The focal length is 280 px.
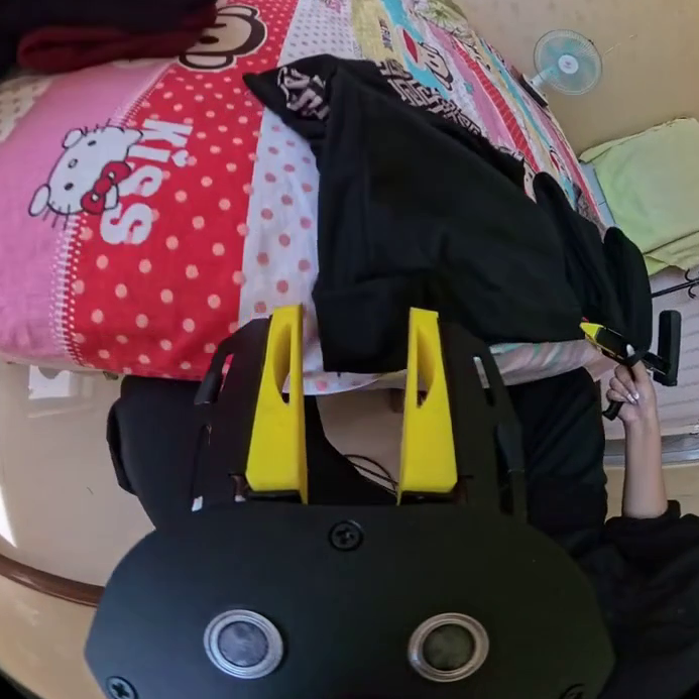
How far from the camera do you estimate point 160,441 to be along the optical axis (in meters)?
0.19

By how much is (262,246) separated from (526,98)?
1688 mm

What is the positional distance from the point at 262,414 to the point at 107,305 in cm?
16.2

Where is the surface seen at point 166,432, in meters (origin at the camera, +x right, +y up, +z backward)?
(-0.142, -0.068, -0.193)

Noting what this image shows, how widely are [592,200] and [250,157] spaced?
159.9cm

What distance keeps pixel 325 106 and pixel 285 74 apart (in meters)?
0.08

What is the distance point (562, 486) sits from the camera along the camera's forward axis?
1.457 feet

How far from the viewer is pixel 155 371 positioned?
19.4 cm

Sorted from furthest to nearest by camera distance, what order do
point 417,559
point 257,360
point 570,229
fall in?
point 570,229 → point 257,360 → point 417,559

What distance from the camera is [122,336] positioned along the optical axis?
0.539 feet

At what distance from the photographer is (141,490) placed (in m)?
0.18

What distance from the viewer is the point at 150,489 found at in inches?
7.16

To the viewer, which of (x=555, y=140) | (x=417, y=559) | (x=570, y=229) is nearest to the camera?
(x=417, y=559)

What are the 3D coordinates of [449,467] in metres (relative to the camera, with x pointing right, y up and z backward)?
(0.025, -0.031, -0.068)

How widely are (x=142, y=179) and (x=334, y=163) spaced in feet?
0.49

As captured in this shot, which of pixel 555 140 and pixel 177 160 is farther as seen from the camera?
pixel 555 140

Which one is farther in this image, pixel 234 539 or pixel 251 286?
pixel 251 286

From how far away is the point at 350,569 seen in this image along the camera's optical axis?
4.6 centimetres

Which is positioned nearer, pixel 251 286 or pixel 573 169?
pixel 251 286

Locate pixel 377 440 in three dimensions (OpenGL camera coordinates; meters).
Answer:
(0.107, -0.352, -1.073)

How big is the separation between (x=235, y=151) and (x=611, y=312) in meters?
0.78

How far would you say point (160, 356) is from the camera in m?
0.19

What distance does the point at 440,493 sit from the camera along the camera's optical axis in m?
0.06
